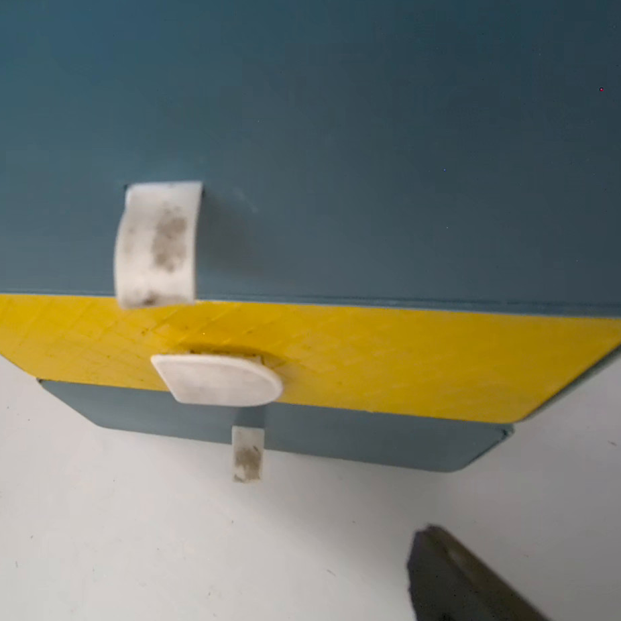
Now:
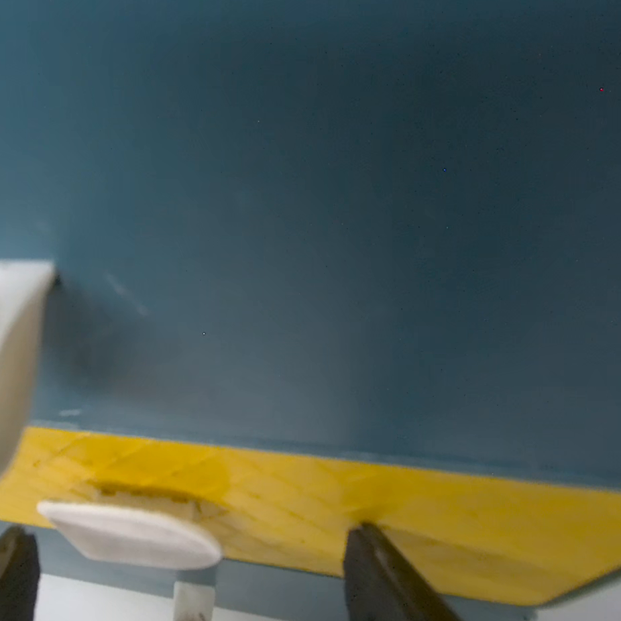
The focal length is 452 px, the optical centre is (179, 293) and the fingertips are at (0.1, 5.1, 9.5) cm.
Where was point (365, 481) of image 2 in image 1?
[388, 329]
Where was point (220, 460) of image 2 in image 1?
[285, 319]
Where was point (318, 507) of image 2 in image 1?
[354, 354]
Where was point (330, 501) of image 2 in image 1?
[364, 347]
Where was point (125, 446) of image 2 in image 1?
[217, 311]
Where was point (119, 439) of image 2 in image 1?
[216, 305]
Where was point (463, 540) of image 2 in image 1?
[459, 370]
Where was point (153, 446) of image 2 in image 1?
[239, 309]
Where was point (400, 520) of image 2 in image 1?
[414, 359]
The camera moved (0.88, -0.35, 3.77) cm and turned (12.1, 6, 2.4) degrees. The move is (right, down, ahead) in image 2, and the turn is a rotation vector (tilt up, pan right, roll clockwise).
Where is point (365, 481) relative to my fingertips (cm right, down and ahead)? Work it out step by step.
Match in image 1: (388, 329)
Lens distortion: small, but non-square pixels can throw off triangulation
Estimated depth ≈ 8.2 cm
Right of the camera ≈ 3.4 cm
Down from the camera ≈ 3.2 cm
From the fingertips = (right, down, depth) - fingertips = (3.4, 3.2, 8.2) - (0.1, 5.1, 9.5) = (3.3, -1.9, -1.3) cm
If I closed now, would that point be between the fingertips? no
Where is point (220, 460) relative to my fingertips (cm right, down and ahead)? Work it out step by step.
Match in image 1: (285, 319)
Lens distortion: small, but non-square pixels can throw off triangulation
Estimated depth ≈ 8.5 cm
Right of the camera ≈ 0.8 cm
Down from the camera ≈ 2.9 cm
From the fingertips = (right, down, depth) - fingertips = (0.8, 2.9, 8.5) - (0.1, 5.1, 9.5) = (0.7, -2.2, -1.0) cm
If I closed now, would that point be between the fingertips? no
